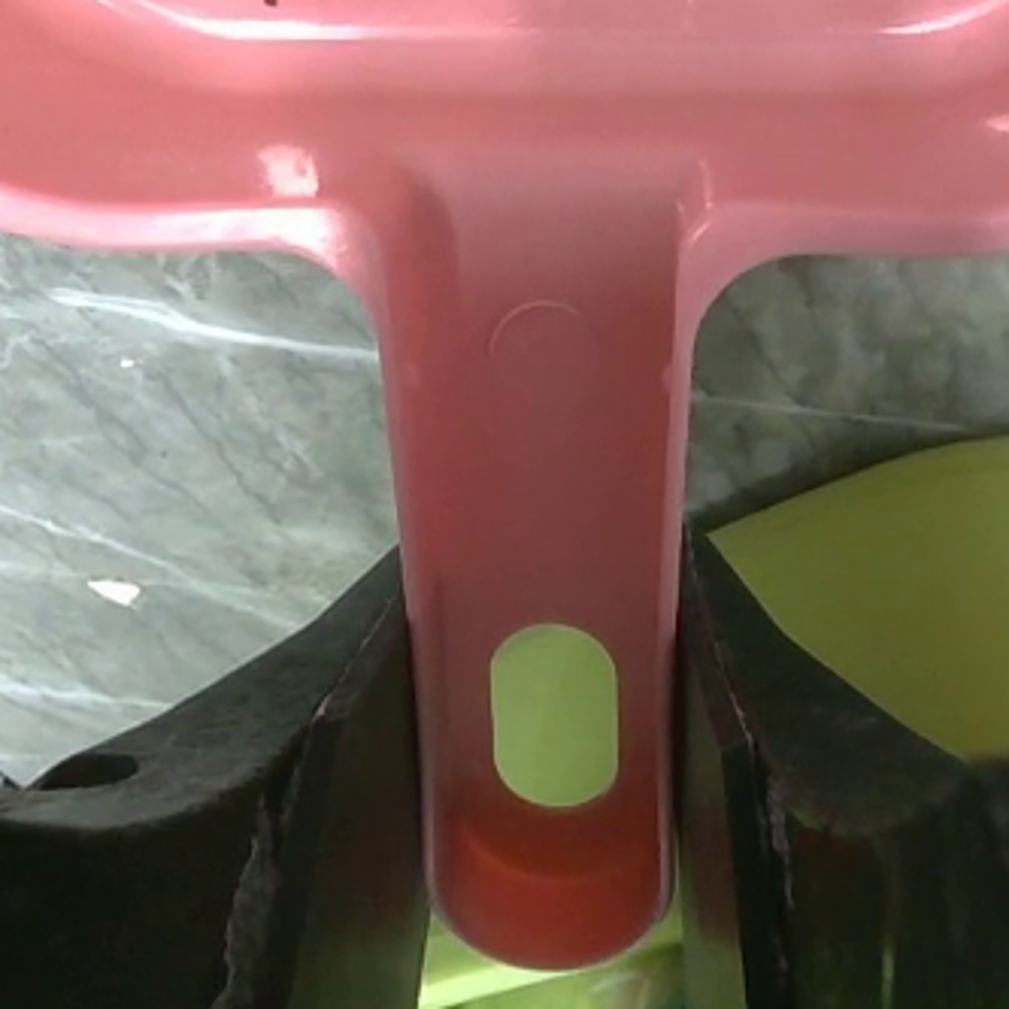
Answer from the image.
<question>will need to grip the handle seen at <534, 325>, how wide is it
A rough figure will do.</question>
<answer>~26 millimetres</answer>
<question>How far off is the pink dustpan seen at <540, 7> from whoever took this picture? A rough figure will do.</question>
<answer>~116 millimetres</answer>
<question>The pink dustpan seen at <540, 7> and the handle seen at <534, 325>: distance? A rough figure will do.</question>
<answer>~34 millimetres</answer>
